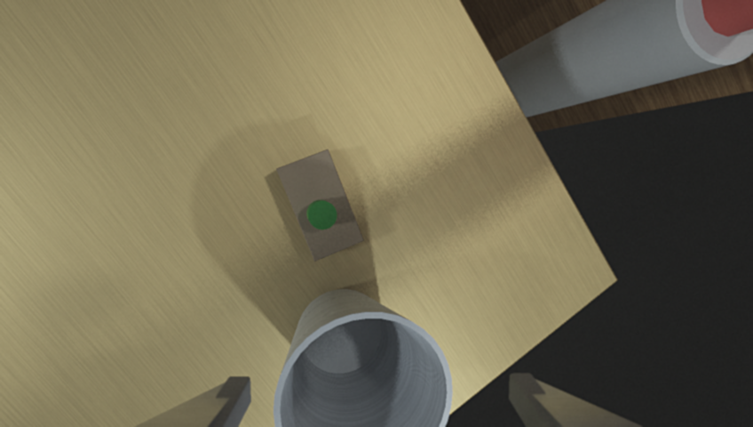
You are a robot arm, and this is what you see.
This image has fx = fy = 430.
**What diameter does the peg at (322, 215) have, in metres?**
0.017

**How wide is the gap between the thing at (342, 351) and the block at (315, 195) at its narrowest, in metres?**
0.024

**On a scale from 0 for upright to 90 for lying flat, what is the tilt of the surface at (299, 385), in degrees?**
8

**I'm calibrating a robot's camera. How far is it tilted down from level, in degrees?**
77

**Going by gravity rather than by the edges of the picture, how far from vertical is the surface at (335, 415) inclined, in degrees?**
8

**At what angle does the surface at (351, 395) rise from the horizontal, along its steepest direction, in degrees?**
82

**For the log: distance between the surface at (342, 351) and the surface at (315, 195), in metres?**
0.111

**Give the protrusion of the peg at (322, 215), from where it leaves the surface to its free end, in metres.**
0.016

